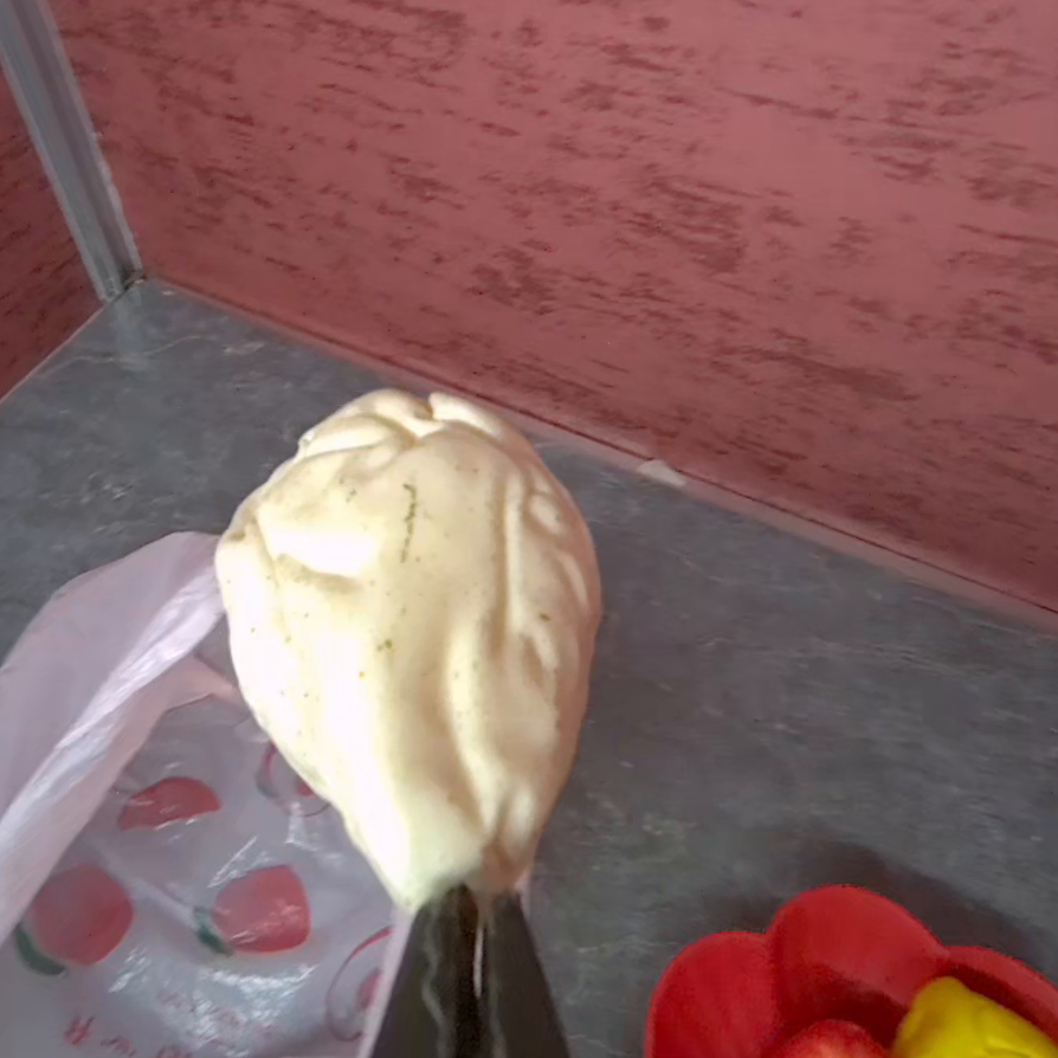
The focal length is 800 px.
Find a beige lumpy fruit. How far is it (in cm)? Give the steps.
Pixel: (408, 575)
Endpoints: (294, 456), (557, 792)
Apparent size = √((557 − 294)² + (792 − 456)²) = 427 px
Real size ≈ 6.2 cm
Depth = focal length × real size ÷ apparent size = 800 × 6.2 ÷ 427 = 11.6 cm
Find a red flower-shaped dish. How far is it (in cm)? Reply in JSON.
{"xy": [842, 955], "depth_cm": 40.8}
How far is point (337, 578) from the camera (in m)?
0.12
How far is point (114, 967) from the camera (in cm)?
43.8
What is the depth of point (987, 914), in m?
0.44
